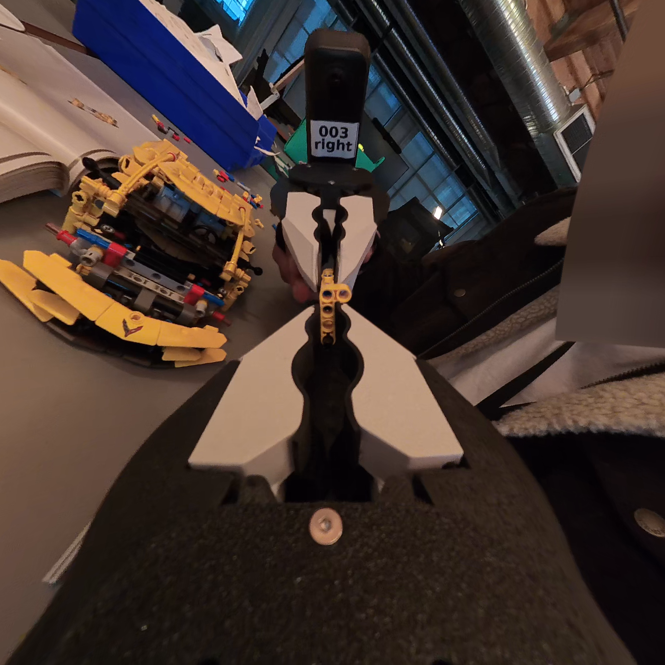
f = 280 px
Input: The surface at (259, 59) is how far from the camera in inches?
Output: Roughly 97.6 inches.
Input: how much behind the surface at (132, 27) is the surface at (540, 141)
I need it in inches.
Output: Roughly 112.1 inches.
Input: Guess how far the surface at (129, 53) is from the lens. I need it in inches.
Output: Roughly 16.6 inches.
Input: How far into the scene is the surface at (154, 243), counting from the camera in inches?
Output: Roughly 7.9 inches.
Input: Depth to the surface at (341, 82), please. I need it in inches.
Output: Roughly 7.7 inches.
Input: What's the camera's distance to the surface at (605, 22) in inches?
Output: Roughly 93.1 inches.
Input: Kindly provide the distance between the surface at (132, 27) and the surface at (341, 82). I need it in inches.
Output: Roughly 17.6 inches.
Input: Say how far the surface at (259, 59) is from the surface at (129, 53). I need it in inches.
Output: Roughly 113.8 inches.
